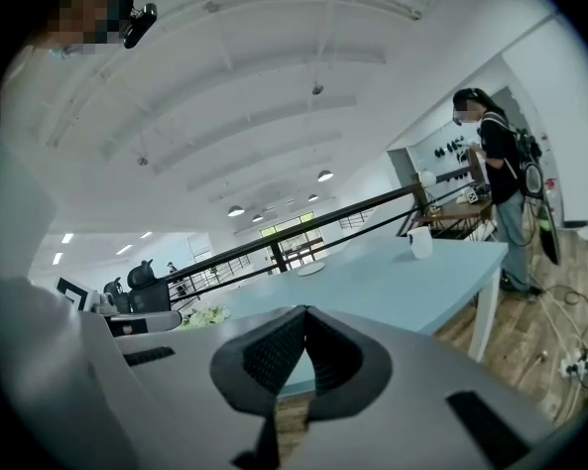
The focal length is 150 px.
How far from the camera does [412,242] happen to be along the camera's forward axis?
396mm

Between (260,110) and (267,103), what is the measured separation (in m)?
0.226

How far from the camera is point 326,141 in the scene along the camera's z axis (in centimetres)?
437.4

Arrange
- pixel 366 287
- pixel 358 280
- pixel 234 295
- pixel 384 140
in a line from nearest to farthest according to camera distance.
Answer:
1. pixel 366 287
2. pixel 358 280
3. pixel 234 295
4. pixel 384 140

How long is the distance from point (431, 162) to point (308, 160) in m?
4.101

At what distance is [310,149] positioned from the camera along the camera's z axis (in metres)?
4.561

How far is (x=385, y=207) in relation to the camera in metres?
2.565

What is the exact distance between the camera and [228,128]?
2899mm

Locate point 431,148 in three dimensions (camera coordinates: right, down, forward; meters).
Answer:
(3.934, -2.534, 2.928)

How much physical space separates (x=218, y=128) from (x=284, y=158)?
2.332 metres

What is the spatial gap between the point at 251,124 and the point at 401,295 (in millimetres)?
4009

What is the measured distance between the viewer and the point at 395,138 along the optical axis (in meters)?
2.497

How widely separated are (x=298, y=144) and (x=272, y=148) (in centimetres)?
84.7

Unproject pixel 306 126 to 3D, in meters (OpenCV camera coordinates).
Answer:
(0.313, -2.960, 3.530)

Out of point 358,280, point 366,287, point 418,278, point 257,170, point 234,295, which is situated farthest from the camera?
point 257,170

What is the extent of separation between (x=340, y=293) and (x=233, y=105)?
3.638m

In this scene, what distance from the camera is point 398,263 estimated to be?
44.6cm

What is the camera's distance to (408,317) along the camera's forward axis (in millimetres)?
216

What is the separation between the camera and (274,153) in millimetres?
4301

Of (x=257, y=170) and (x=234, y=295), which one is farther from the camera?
(x=257, y=170)

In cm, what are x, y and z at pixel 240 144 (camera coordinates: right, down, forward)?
(-143.1, -237.0, 348.5)

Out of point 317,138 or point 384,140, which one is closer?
point 384,140
